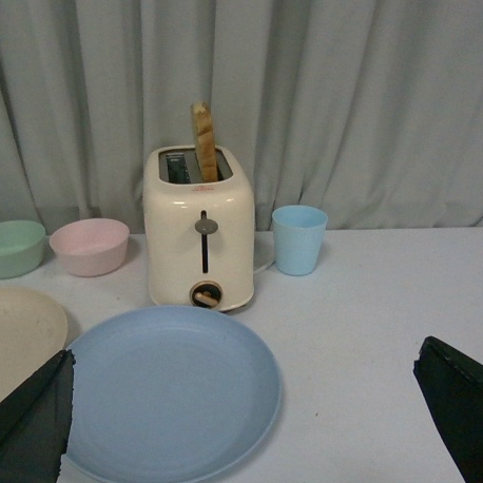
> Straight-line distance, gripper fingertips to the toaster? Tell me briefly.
13.7 in away.
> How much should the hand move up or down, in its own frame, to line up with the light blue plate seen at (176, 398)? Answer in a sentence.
Shift 10.0 in down.
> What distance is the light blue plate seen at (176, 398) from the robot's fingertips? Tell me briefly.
13.0 in from the fingertips.
